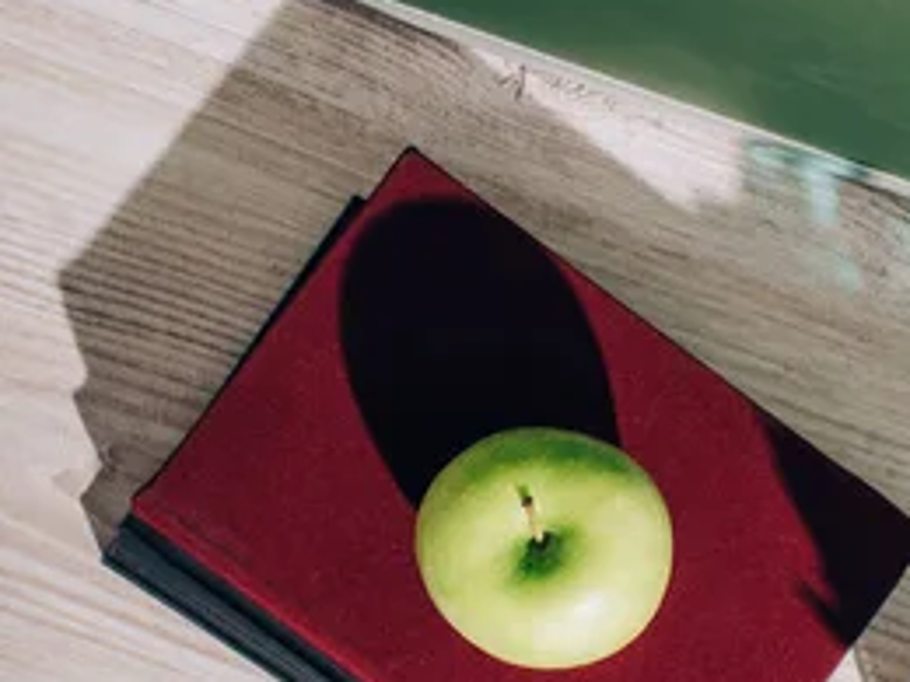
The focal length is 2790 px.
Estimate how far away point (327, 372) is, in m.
0.934
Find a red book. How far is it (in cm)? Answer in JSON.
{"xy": [369, 459], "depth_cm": 92.9}
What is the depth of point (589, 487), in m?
0.877
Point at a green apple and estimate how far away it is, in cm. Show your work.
Location: (544, 547)
Edge pixels: (418, 512), (670, 578)
Size in the image = sqrt((670 - 418)^2 + (578 - 512)^2) = 260 px
Actual size ≈ 8.2 cm
Distance = focal length * actual size / size in the image = 2790 * 8.2 / 260 = 88.0 cm
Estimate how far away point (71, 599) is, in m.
0.976
